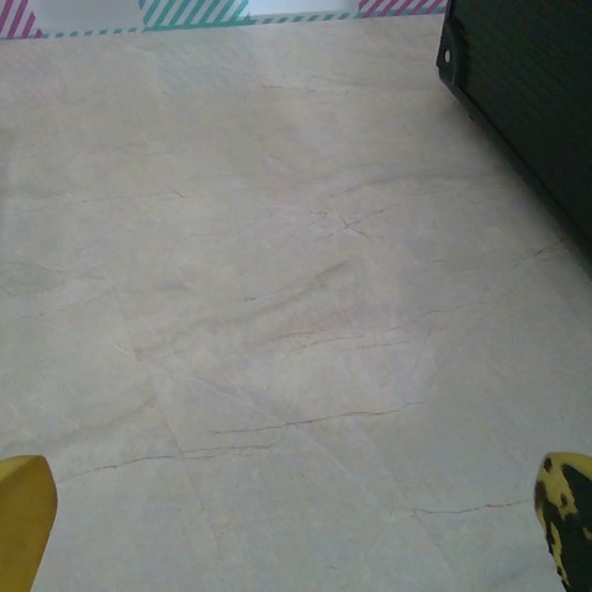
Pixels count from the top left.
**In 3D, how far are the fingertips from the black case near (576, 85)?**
6.8in

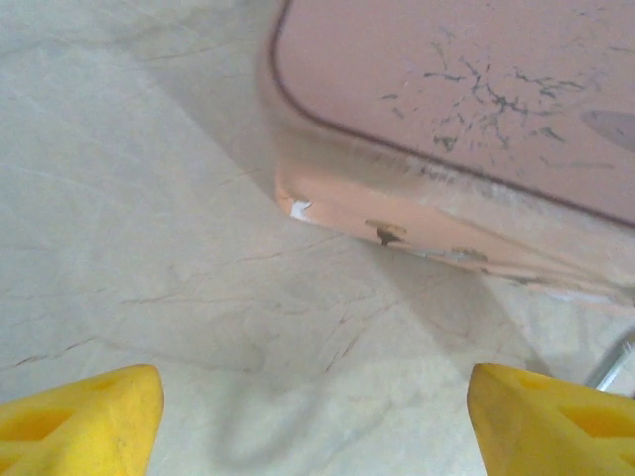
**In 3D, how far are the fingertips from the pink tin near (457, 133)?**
2.5in

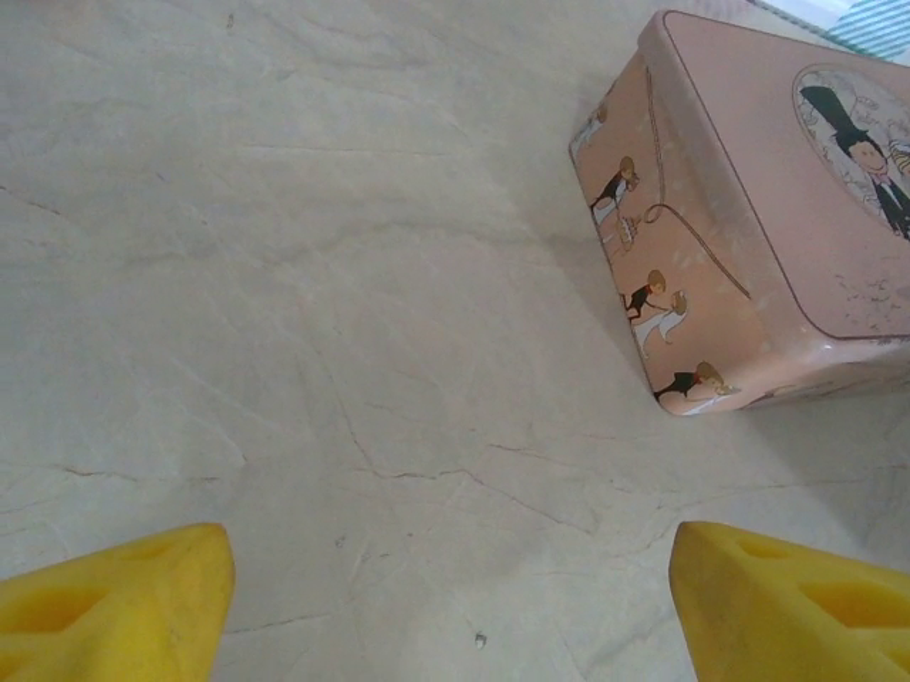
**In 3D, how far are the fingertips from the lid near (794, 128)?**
10.3in

